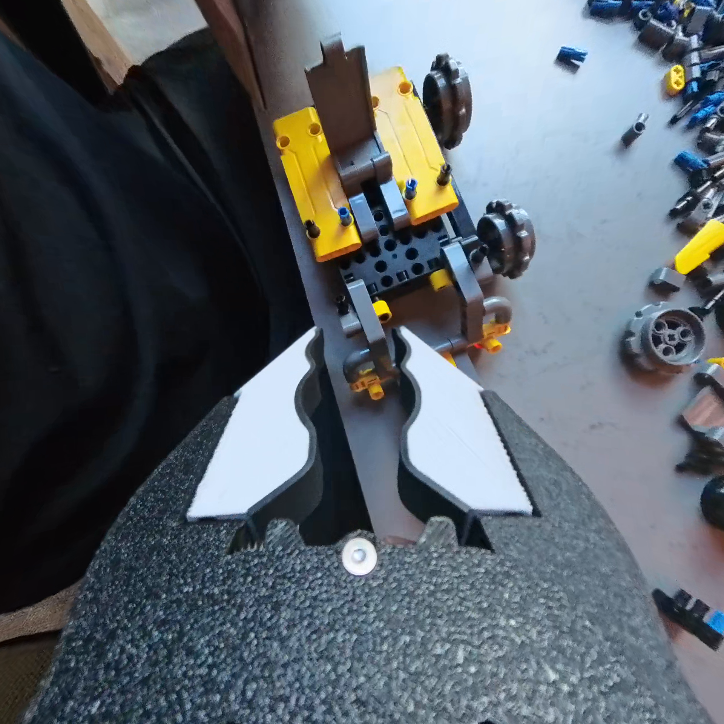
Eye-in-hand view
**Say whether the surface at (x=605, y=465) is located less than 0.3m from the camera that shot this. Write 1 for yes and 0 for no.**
1

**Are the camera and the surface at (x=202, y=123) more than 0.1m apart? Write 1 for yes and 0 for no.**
1

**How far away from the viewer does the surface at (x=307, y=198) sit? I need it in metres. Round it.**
0.14m.

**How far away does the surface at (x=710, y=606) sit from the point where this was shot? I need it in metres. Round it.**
0.16m.

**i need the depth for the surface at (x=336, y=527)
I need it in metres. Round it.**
0.25m.

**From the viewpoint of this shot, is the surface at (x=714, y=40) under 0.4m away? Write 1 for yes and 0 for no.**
1

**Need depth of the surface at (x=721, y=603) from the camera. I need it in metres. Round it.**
0.16m.

